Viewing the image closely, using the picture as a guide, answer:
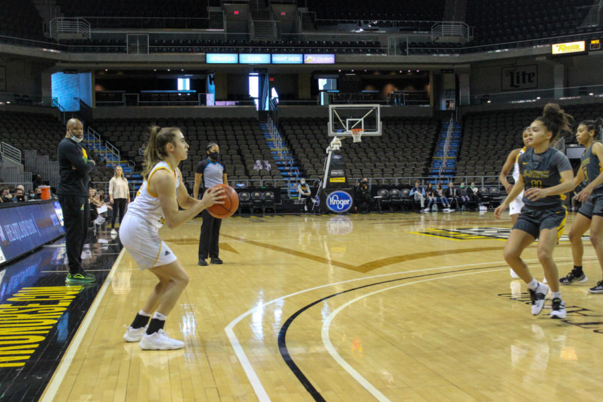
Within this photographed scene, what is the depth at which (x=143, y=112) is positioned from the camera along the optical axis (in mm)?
29594

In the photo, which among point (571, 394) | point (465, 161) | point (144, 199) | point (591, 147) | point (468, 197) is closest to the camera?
point (571, 394)

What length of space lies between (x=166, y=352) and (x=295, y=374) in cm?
108

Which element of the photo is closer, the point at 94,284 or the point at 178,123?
the point at 94,284

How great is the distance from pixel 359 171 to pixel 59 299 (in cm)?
1974

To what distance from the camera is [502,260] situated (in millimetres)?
8484

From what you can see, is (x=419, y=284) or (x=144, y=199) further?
(x=419, y=284)

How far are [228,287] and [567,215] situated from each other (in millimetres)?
15618

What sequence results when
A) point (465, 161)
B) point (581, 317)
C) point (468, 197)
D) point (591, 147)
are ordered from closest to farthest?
point (581, 317) → point (591, 147) → point (468, 197) → point (465, 161)

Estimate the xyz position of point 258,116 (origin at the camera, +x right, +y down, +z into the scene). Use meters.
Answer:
(-2.40, -4.68, 31.12)

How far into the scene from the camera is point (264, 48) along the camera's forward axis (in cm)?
2917

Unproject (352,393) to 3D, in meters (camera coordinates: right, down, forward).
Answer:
(0.28, 1.07, 3.12)

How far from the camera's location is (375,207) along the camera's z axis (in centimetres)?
2255

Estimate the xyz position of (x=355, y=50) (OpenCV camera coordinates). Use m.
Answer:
(2.88, -8.03, 29.86)

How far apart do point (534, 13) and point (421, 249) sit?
27.1 meters

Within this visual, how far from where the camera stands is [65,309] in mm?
5480

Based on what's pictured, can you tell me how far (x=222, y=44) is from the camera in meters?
29.1

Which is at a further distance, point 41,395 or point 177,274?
point 177,274

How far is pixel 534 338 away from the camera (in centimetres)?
422

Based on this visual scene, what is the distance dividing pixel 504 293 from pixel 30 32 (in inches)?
1127

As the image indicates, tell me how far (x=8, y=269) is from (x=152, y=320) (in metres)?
5.07

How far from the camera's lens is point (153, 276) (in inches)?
290

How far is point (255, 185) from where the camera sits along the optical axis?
23.2 meters
